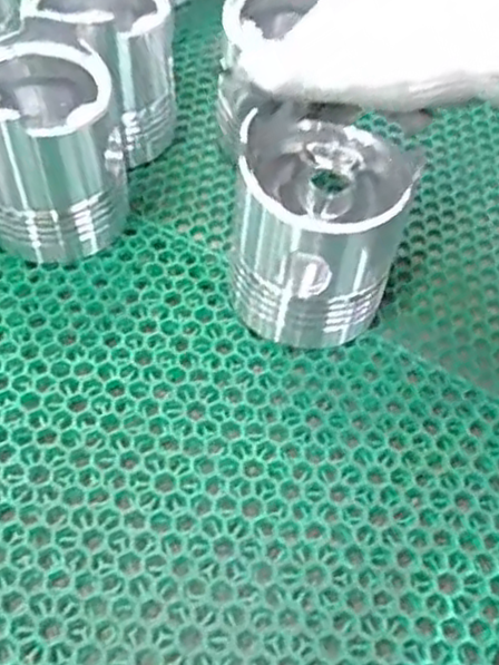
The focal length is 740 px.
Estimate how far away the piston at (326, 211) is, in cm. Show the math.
Endpoints: (305, 105), (305, 349)
True size ≈ 12.9 cm
Apparent size = 349 - 105 = 244 px
Distance from the camera = focal length · true size / apparent size = 740 · 12.9 / 244 = 39.1 cm
